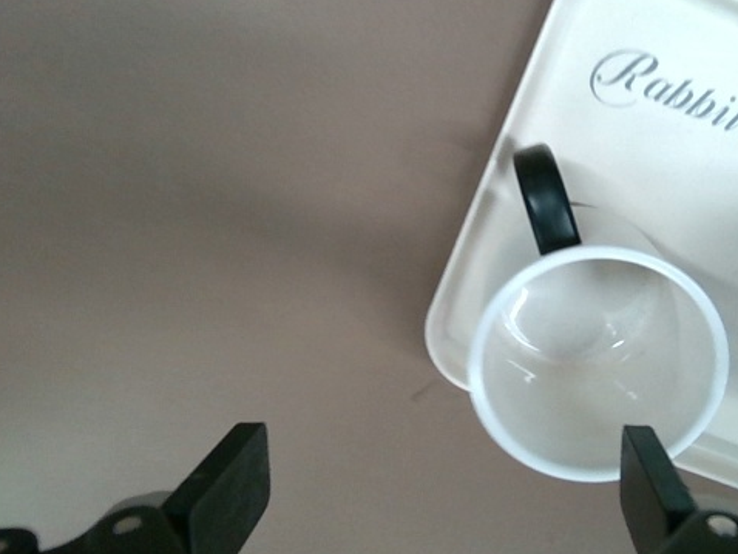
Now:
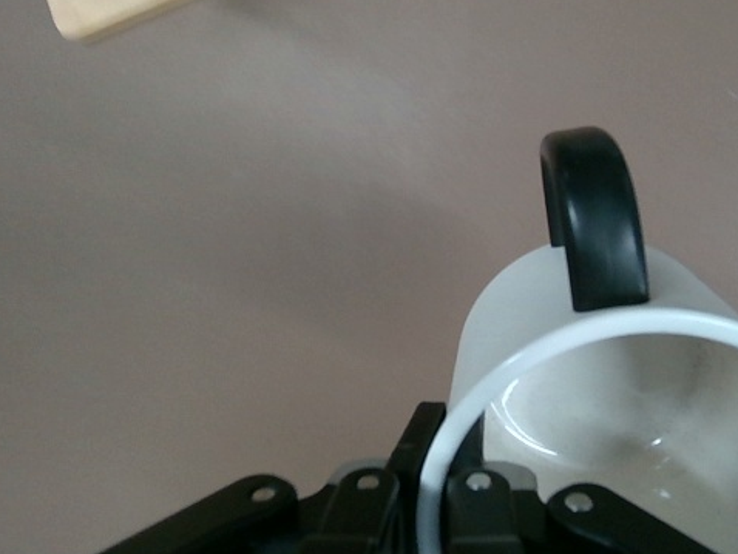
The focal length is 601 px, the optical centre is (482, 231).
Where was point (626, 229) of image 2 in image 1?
moved
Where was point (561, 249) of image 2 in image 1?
moved
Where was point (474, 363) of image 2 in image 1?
moved
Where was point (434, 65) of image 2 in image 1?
out of view
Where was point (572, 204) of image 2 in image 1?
moved
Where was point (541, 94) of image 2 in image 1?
out of view
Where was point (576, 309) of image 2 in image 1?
moved
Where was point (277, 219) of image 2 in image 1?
out of view
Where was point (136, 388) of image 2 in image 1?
out of view
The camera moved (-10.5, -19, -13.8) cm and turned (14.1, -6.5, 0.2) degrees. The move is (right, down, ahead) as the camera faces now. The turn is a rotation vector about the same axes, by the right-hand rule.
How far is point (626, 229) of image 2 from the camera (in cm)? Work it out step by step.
In image 1: it moved, so can't triangulate
Estimated depth ≈ 12.5 cm
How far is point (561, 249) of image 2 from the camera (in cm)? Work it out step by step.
In image 1: it moved, so can't triangulate
Estimated depth ≈ 17.1 cm
